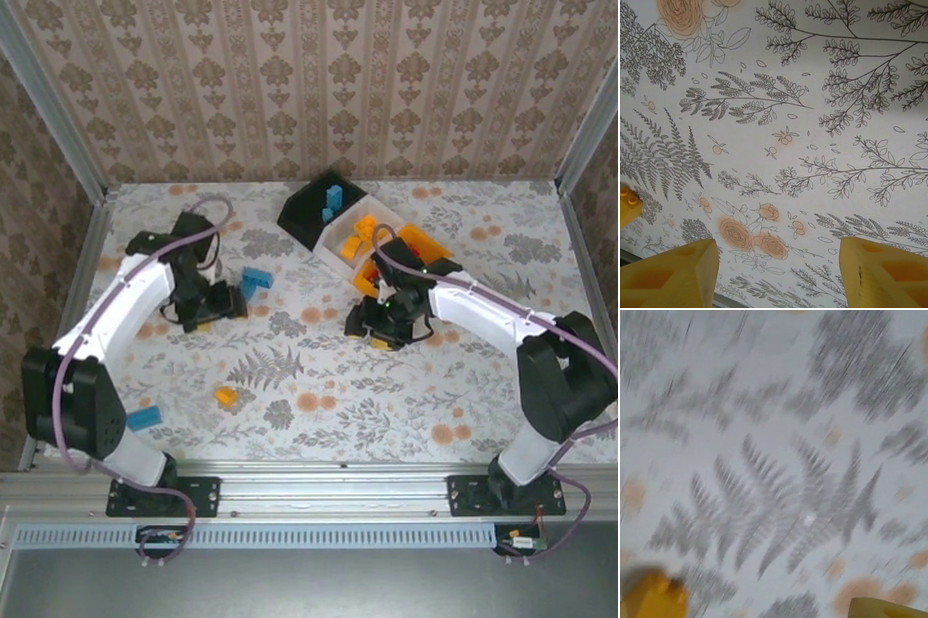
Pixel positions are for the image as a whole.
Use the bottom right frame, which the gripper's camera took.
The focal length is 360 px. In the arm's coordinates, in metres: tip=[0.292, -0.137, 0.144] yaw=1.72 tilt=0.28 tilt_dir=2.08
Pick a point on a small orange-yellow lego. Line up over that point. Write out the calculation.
Small orange-yellow lego: pixel (656, 609)
Where the gripper would land: (677, 469)
Gap right in the image ~ -0.020 m
Gap up in the image ~ -0.082 m
Image right, in the arm's axes = (cos(yaw), sin(yaw)) = (cos(1.72), sin(1.72)) = (-0.149, 0.989)
Image up, in the arm's axes = (-sin(yaw), cos(yaw)) = (-0.989, -0.149)
Move = gap right * image right + gap up * image up = -0.020 * (-0.149, 0.989) + (-0.082) * (-0.989, -0.149) = (0.084, -0.008) m
Goal = tip + move = (0.292, -0.137) + (0.084, -0.008) = (0.376, -0.145) m
Length of the move = sqrt(0.084**2 + (-0.008)**2) = 0.084 m
Lined up before moving (within 0.02 m)? 0.084 >= 0.02, so no
